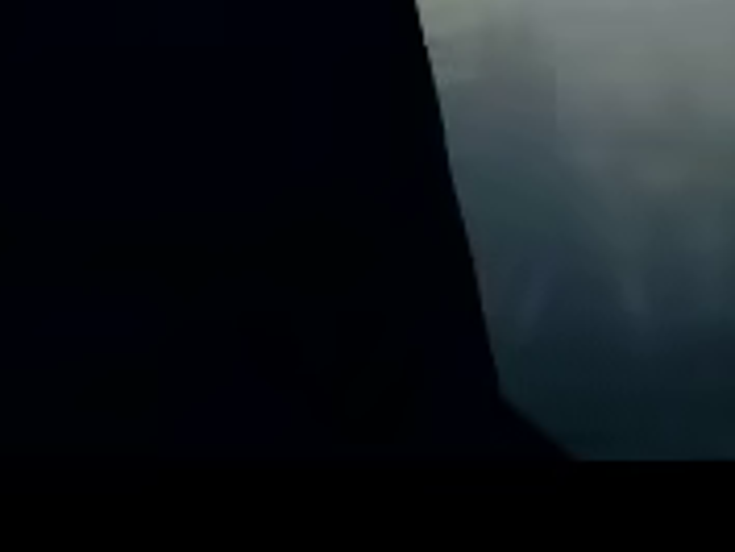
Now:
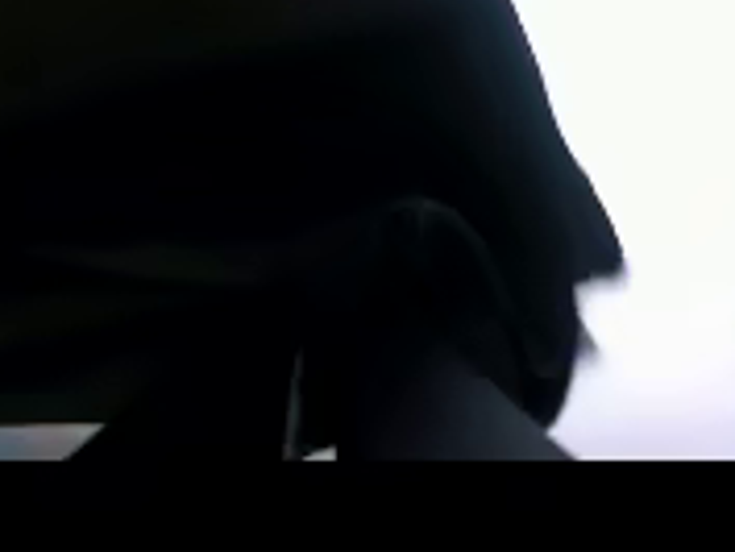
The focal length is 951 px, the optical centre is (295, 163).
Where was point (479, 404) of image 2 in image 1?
on the gripper
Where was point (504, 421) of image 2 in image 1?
on the gripper
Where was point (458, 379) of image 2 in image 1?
on the gripper
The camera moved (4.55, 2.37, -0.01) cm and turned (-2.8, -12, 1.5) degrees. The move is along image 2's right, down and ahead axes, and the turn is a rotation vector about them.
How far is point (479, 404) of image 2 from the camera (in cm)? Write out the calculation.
Same point in image 1: it moves with the camera, so can't triangulate
Estimated depth ≈ 11.2 cm
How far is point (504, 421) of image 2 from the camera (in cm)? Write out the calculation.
Same point in image 1: it moves with the camera, so can't triangulate
Estimated depth ≈ 10.8 cm
